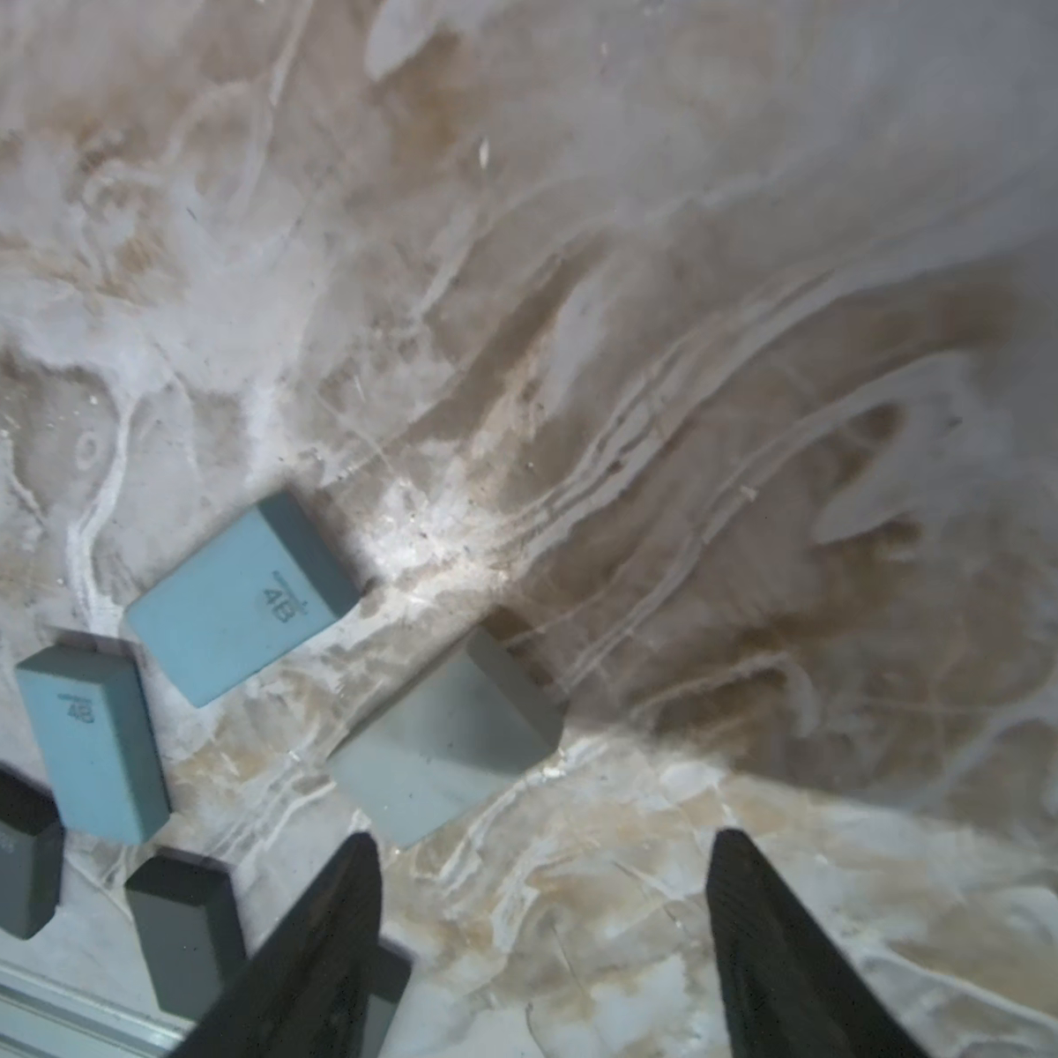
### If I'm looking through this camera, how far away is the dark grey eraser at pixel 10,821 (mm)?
I'd say 157 mm.

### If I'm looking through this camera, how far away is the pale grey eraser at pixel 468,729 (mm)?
I'd say 109 mm.

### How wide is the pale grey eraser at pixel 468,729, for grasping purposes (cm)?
Approximately 2.5 cm.

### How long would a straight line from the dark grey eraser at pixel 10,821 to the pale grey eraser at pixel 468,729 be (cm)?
roughly 14.2 cm

